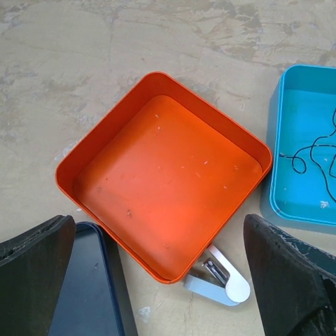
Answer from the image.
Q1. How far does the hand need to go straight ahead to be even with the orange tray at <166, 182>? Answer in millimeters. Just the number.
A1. 165

